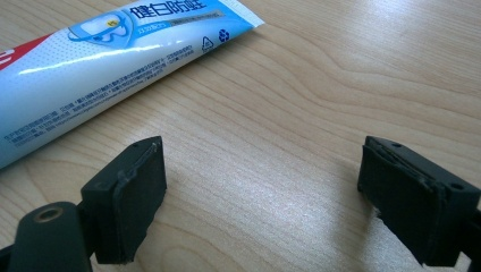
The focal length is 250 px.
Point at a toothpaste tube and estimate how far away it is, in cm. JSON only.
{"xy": [73, 71], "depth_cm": 9.9}
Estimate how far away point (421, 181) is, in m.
0.061
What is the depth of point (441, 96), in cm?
12.4
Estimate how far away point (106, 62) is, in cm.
10.5
